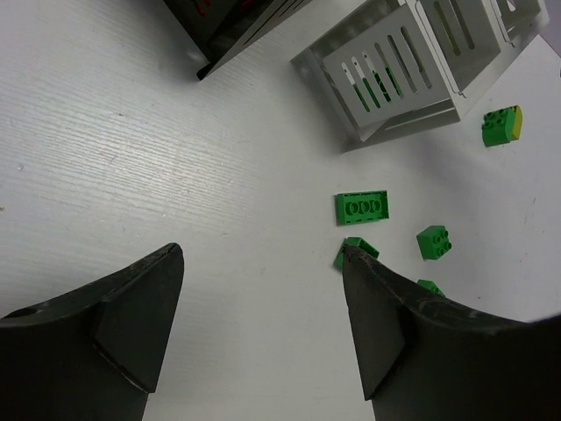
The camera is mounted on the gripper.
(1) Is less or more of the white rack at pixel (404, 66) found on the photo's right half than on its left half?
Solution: More
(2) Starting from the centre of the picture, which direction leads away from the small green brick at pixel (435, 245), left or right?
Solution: Left
